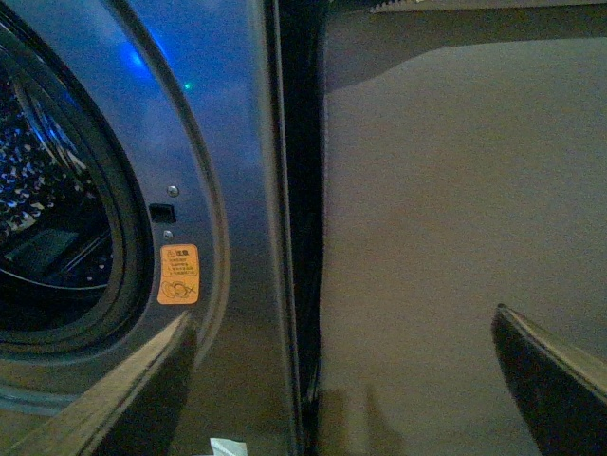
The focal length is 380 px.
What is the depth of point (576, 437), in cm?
7.3
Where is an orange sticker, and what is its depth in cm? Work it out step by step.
Location: (180, 277)
Endpoints: (161, 273), (200, 275)
Apparent size = sqrt((200 - 161)^2 + (275 - 273)^2) = 39 px
Physical size: about 3.1 cm
Distance = focal length * physical size / apparent size = 380 * 3.1 / 39 = 30.2 cm
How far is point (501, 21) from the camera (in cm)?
19.7
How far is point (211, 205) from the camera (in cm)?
25.0
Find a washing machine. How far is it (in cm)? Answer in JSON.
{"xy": [144, 185], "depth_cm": 24.8}
